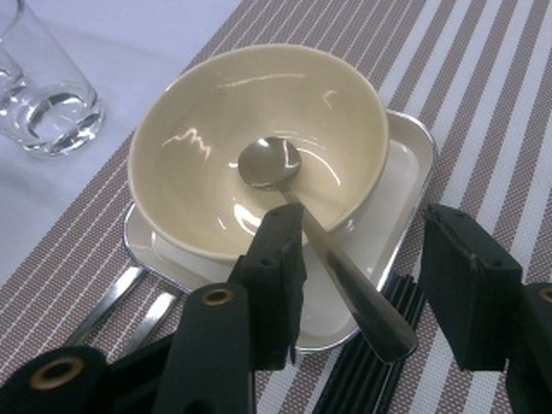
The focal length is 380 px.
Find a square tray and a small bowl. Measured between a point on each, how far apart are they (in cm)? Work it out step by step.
Square tray: pixel (401, 195), depth ≈ 22.6 cm
Small bowl: pixel (209, 119), depth ≈ 21.0 cm
Difference across the image ≈ 11.8 cm
Depth difference = 22.6 - 21.0 = 1.6 cm
Total distance = √(difference across the image² + depth difference²) = √(11.8² + 1.6²) = 11.9 cm
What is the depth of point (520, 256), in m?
0.21
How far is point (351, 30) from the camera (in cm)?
29.9
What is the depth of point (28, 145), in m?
0.26
